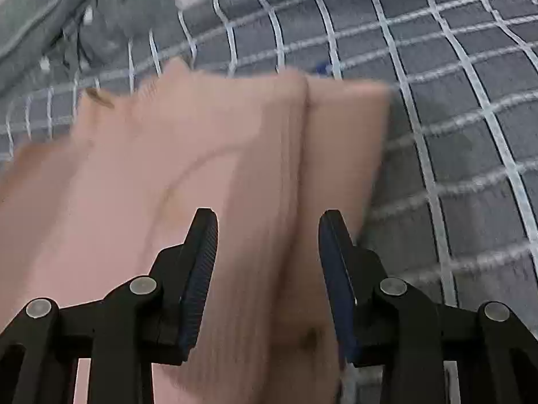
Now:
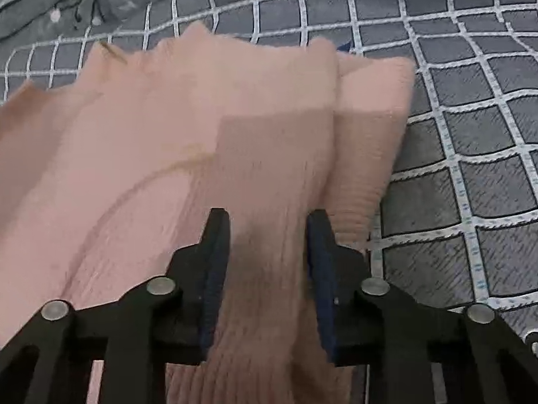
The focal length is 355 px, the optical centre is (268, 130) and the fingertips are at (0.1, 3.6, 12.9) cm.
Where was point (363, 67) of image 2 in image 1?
[335, 93]
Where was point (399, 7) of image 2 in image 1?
[375, 11]
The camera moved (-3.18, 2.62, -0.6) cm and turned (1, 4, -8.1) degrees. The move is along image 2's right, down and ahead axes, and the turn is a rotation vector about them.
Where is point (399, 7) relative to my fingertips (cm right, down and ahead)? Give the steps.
Same point in image 1: (375, 11)
Lens distortion: too large to triangulate
Estimated depth ≈ 26.9 cm
Right of the camera ≈ 10.9 cm
Down from the camera ≈ -10.3 cm
From the fingertips = (right, down, depth) - fingertips = (10.9, -10.3, 26.9) - (0.1, 3.6, 12.9) = (10.8, -13.9, 14.0) cm
Between the fingers? no
